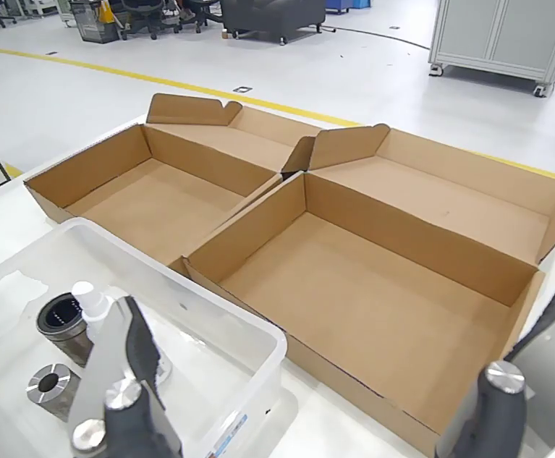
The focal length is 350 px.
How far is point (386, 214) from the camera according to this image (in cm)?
42.9

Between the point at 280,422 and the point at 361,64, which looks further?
the point at 361,64

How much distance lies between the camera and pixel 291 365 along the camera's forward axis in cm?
34.6

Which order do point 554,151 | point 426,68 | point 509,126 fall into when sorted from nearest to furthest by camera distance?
point 554,151
point 509,126
point 426,68

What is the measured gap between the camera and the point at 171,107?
690mm

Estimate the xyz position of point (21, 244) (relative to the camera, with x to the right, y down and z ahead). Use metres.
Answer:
(-0.382, 0.025, 0.555)

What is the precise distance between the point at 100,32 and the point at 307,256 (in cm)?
487.6

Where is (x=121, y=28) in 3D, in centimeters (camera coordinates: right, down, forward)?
(-177.4, -225.5, 439.9)

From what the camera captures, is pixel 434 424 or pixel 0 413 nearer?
pixel 434 424

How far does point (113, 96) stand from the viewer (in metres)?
2.842

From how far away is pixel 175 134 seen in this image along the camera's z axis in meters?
0.615

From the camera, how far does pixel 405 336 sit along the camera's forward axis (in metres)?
0.352

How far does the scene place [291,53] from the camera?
3311 millimetres

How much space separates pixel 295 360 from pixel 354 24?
4.391 m

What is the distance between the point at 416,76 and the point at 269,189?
8.696 feet

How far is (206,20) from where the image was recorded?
4584 millimetres

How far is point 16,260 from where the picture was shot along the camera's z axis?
37.4 centimetres

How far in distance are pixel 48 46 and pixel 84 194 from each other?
15.331 ft

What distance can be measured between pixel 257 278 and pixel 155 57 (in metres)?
3.715

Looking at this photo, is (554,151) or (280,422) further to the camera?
(554,151)

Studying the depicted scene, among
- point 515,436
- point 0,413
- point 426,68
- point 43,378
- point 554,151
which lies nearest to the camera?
point 515,436

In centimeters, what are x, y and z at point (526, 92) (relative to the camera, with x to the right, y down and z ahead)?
(173.8, -98.9, 232.1)

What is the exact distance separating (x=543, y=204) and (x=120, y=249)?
0.568 metres
